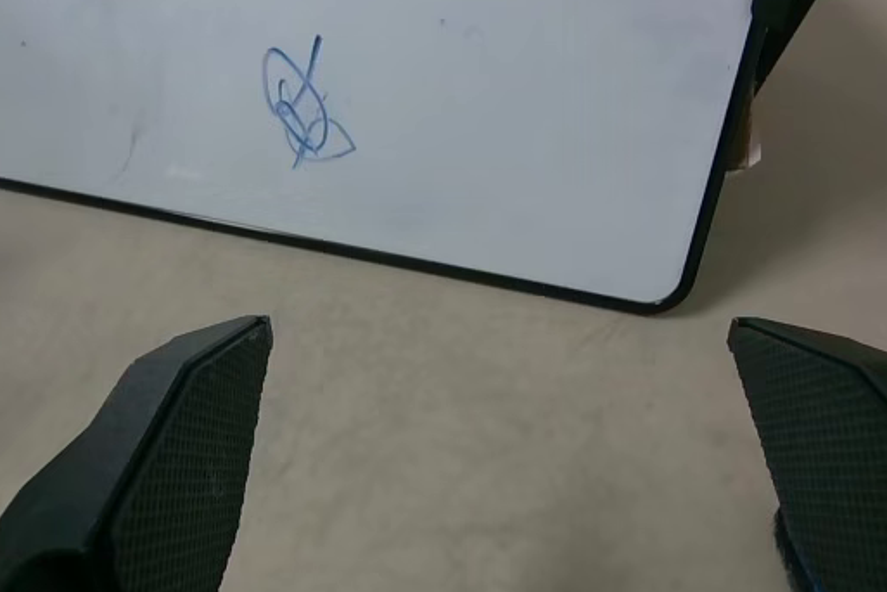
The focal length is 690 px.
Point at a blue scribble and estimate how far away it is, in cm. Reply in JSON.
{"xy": [303, 106], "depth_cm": 22.1}
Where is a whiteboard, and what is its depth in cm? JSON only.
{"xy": [398, 45], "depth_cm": 20.6}
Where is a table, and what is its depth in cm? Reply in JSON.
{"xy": [452, 442], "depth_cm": 19.2}
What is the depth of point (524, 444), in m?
0.191
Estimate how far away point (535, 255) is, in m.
0.223
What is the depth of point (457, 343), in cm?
21.3
